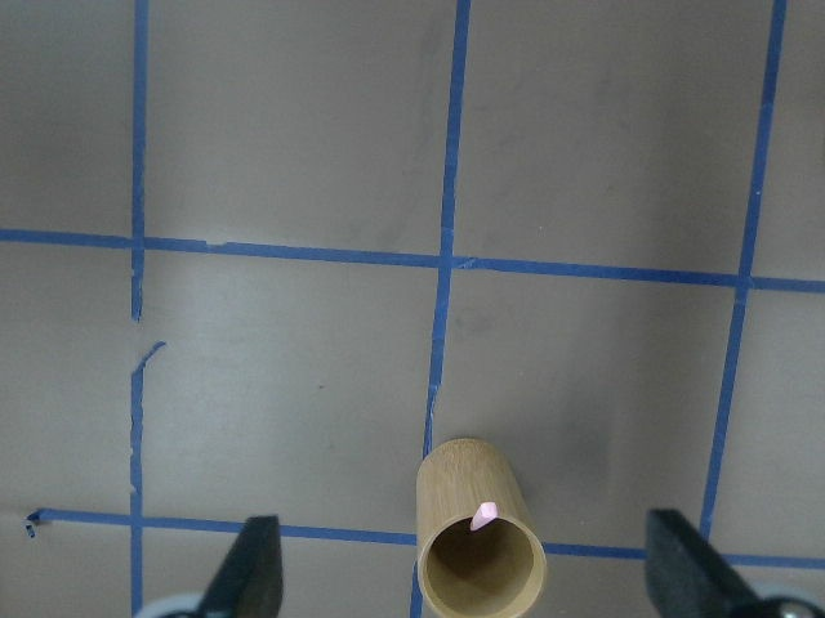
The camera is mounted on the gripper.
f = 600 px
> sideways move needed to align with the wooden pot at (482, 555)?
[A] right: 3.8 centimetres
[B] left: 3.8 centimetres
A
> Distance from the jaw tips to the wooden pot at (482, 555) along the approach axis?
[A] 127.8 centimetres
[B] 76.6 centimetres
[C] 45.9 centimetres
[D] 27.5 centimetres
D
> Which vertical adjustment, up or down in the camera picture, aims the jaws straight at the wooden pot at (482, 555)?
[A] down
[B] up
A
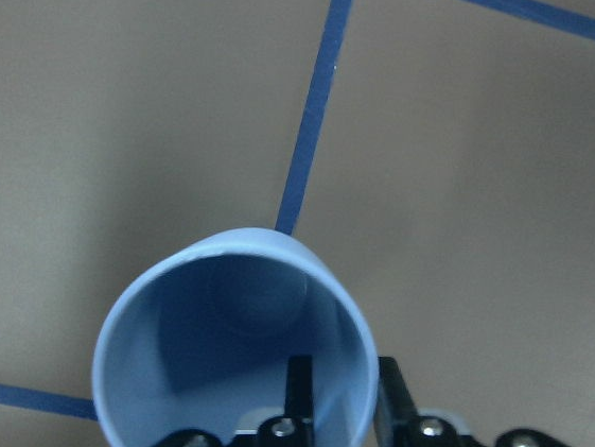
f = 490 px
> sideways move needed to align with the pale blue cup at (226, 358)?
[A] left: 4.7 centimetres
[B] right: 4.7 centimetres
A
> Distance from the jaw tips to the pale blue cup at (226, 358) along the approach axis?
[A] 3.3 centimetres
[B] 1.9 centimetres
[C] 10.0 centimetres
[D] 5.7 centimetres
D
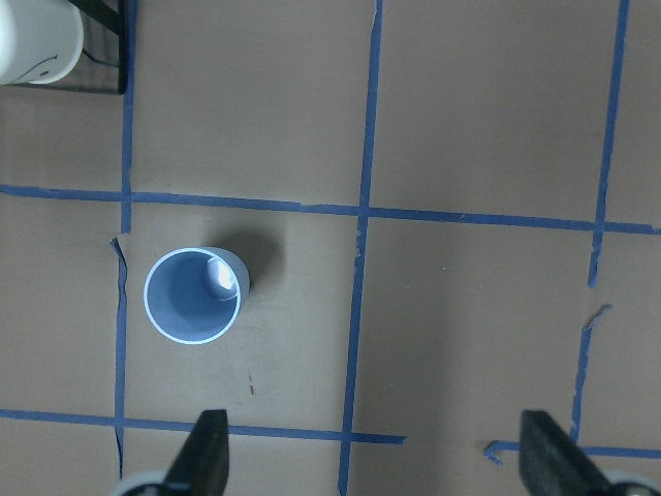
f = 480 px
> sideways move needed to align with the cup at (191, 293)?
[A] left: 14.7 centimetres
[B] right: 14.7 centimetres
A
> Distance from the jaw tips to the cup at (191, 293) along the approach axis?
[A] 13.4 centimetres
[B] 29.2 centimetres
B
